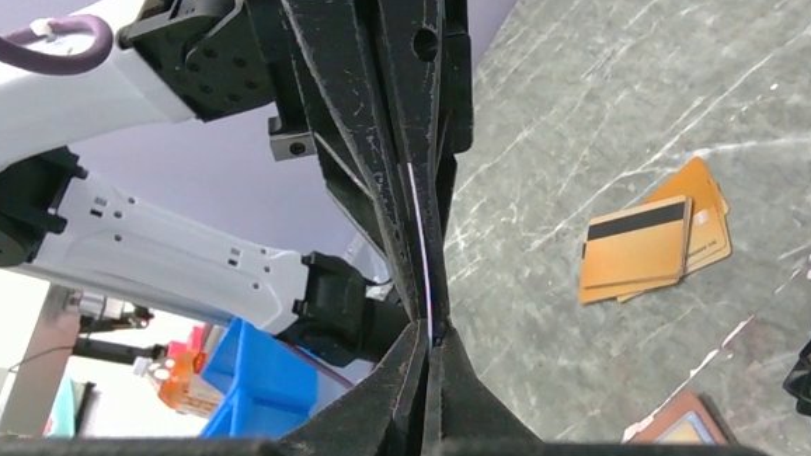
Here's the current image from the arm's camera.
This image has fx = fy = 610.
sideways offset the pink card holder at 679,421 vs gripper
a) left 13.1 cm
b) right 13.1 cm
b) right 13.1 cm
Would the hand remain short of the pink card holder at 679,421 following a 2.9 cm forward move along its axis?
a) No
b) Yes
b) Yes
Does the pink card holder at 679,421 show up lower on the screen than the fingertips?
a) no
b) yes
b) yes
